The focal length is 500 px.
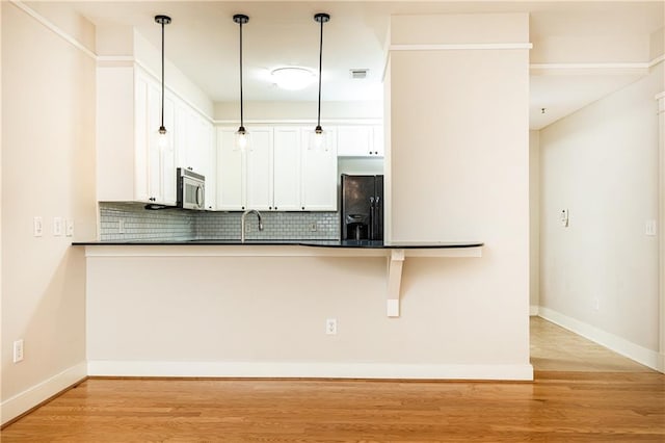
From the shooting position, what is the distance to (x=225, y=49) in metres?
4.22

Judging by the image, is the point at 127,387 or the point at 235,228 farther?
the point at 235,228

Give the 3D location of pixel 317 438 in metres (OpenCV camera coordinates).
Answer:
(-0.08, 1.12, 2.58)

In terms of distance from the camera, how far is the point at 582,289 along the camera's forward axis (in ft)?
17.2

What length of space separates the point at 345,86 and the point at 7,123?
10.8 ft

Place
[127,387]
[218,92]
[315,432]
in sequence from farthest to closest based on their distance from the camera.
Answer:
[218,92], [127,387], [315,432]

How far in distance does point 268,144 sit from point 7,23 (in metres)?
3.32

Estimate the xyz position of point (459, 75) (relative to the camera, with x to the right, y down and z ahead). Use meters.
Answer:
(0.90, -1.03, 3.54)

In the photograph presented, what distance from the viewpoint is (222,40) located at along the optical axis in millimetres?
4012

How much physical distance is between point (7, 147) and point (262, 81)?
276cm

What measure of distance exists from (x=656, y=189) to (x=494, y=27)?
1875 millimetres

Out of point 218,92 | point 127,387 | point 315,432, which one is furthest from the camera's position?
point 218,92

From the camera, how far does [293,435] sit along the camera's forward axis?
8.61 feet

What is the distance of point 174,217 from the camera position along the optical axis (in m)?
5.46

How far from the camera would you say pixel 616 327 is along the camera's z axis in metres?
4.52

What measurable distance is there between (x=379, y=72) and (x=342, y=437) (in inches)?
135

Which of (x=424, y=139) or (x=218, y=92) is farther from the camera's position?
(x=218, y=92)

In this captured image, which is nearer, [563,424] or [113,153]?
[563,424]

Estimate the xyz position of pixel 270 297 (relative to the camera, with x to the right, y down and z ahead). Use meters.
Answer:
(-0.44, 0.55, 3.57)

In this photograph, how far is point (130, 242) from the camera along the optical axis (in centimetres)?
350

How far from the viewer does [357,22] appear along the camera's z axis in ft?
11.9

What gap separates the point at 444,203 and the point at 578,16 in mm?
1583

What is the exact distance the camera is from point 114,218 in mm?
4012
